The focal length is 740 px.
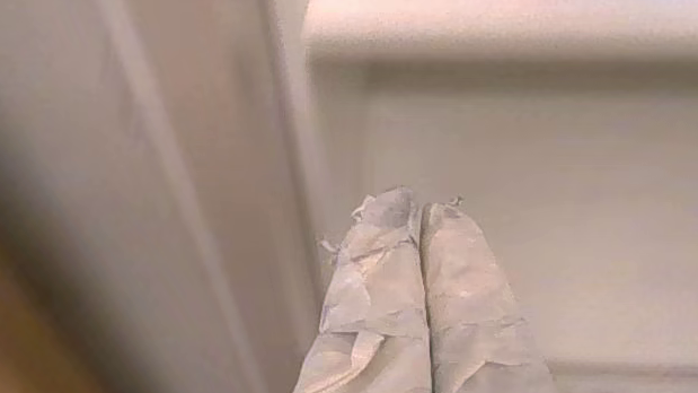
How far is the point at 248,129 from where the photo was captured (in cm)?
38.8

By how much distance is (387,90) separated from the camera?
106.8 centimetres

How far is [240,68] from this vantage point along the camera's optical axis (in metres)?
0.369

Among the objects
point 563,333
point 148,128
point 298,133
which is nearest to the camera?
point 148,128

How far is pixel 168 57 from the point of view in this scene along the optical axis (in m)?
0.351

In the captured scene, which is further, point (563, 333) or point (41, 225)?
point (563, 333)

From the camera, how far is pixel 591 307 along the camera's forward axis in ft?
2.716

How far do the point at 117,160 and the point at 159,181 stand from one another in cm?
2.6

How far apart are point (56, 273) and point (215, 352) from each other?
142mm

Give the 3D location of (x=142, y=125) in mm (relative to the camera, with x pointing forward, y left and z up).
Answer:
(381, 107, 36)

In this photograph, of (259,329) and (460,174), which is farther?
(460,174)

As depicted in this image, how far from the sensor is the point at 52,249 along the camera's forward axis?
0.460 meters

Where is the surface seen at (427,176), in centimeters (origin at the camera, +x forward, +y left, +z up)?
(96.1, -10.2, 2.5)

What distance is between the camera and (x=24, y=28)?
1.101 feet

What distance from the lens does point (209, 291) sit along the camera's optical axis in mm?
501

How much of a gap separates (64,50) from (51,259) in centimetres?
17.5

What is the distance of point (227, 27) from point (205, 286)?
20.7cm

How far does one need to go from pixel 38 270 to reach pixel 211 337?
0.135 metres

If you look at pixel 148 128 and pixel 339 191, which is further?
pixel 339 191

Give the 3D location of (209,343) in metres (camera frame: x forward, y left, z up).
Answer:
(0.553, 0.107, -0.112)

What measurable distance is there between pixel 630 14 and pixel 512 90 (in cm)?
60.3

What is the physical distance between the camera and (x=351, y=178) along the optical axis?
71.7 centimetres

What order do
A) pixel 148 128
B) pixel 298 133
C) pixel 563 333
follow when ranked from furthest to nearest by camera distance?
pixel 563 333
pixel 298 133
pixel 148 128
